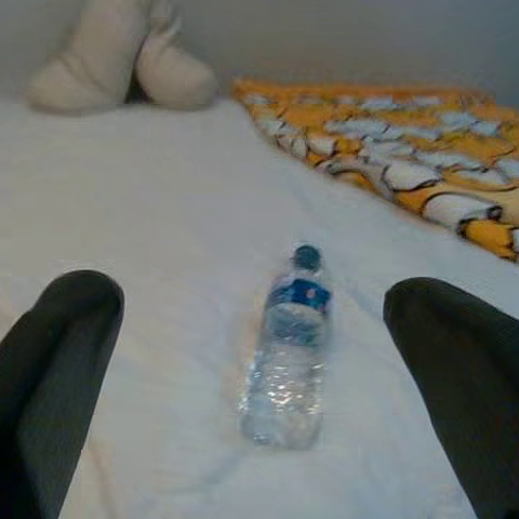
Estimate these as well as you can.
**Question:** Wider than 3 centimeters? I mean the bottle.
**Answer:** yes

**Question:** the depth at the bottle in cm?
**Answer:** approximately 39.1 centimeters

